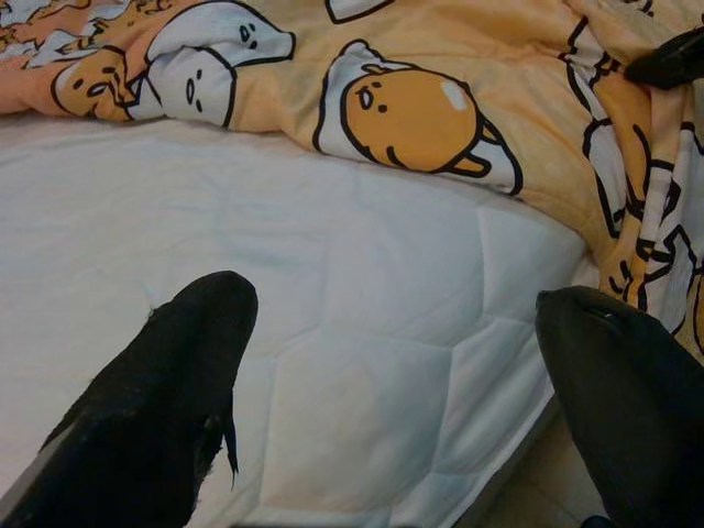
Is the surface at (232, 117) nearer to the point the photo was taken from than the surface at (41, 312)?

Nope.

From this vantage point, how far off is the surface at (419, 54)?

43.6 cm.

What's the depth of the surface at (121, 369) in this frame?

6.5 cm.

i need the depth for the surface at (57, 348)

31.3 cm.

Tell me the distance between the camera and the surface at (321, 440).

26.6 cm.

In this picture, how far from the camera is the surface at (268, 475)?

25.7 cm.

